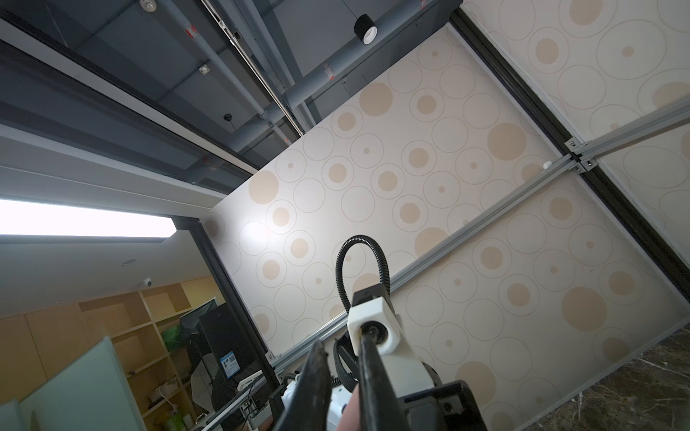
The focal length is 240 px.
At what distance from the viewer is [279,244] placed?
0.759 m

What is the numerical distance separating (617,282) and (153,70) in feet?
10.155

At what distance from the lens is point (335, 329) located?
69.2cm

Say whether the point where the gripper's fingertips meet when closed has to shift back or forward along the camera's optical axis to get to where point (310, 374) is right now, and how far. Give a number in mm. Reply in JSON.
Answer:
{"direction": "back", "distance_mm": 22}

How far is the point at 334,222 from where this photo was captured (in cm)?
74.4

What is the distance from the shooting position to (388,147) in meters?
0.744

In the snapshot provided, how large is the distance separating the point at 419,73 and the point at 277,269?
0.727m

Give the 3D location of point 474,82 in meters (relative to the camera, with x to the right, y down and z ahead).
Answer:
(0.392, -0.371, 0.730)

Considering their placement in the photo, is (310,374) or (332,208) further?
(332,208)

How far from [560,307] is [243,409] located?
1.004 metres

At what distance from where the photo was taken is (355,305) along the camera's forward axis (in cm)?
19.6

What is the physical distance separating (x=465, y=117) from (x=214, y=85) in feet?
8.785

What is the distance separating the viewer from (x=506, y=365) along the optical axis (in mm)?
643

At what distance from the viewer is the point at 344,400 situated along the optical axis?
6.4 cm

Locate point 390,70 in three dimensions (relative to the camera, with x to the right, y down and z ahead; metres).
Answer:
(0.143, -0.426, 0.768)

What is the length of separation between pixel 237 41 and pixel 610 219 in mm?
1975

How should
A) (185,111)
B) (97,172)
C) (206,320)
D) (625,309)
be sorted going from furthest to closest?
(185,111)
(97,172)
(206,320)
(625,309)

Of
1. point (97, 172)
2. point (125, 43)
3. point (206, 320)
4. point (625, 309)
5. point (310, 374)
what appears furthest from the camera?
point (125, 43)

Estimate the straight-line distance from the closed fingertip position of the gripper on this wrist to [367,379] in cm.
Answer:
2.5

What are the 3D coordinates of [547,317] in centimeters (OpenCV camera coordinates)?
(53.9, 25.8, 64.1)

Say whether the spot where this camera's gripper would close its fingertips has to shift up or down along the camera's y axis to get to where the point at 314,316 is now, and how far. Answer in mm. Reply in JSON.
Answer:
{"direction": "down", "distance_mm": 239}

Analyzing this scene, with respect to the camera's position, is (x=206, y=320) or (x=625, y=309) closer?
(x=625, y=309)

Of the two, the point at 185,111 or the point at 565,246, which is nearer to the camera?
the point at 565,246

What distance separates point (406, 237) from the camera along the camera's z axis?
28.04 inches

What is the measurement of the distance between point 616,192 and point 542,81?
1.085 feet

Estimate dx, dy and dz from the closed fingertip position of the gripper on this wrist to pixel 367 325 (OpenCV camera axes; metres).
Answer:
(0.017, 0.027, 0.085)

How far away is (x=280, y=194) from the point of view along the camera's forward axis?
0.773 m
